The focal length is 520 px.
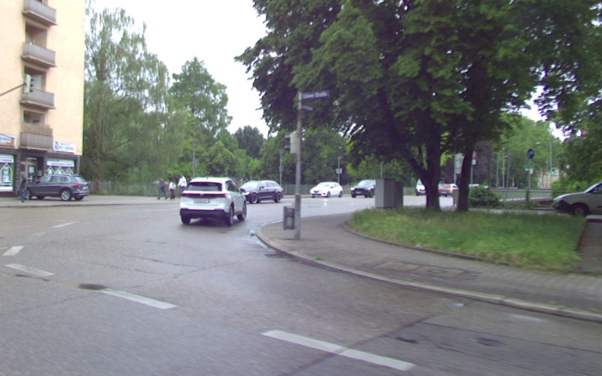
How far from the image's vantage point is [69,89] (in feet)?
120

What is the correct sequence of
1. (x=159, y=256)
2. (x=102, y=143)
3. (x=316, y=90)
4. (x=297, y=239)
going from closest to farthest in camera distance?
1. (x=159, y=256)
2. (x=297, y=239)
3. (x=316, y=90)
4. (x=102, y=143)

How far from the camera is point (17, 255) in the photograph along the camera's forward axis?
1011 centimetres

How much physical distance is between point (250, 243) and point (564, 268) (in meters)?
7.22

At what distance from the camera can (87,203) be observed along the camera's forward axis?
31.6m

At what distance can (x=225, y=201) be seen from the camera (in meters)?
17.1

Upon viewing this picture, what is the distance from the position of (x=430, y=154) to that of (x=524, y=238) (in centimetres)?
953

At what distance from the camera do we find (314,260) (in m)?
11.0

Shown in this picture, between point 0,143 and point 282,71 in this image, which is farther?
point 0,143

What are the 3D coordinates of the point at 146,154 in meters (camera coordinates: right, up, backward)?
(-15.17, 3.19, -49.78)

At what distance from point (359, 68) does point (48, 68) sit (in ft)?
88.1

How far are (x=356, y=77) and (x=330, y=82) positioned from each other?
5.89 feet

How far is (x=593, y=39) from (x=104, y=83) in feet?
138

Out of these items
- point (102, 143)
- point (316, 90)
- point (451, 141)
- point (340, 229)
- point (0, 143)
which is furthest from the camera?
point (102, 143)

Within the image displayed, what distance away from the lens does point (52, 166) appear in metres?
35.2

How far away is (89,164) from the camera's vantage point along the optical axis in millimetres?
48145

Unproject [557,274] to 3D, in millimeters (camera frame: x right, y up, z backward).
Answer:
(4371, -1442, -9758)

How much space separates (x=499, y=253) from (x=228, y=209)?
9152 millimetres

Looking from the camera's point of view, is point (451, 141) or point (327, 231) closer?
point (327, 231)

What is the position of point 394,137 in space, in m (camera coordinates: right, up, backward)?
(3.60, 1.91, -21.03)

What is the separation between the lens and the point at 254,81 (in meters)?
21.3

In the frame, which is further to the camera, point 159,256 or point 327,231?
point 327,231

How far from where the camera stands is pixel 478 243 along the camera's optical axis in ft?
37.6
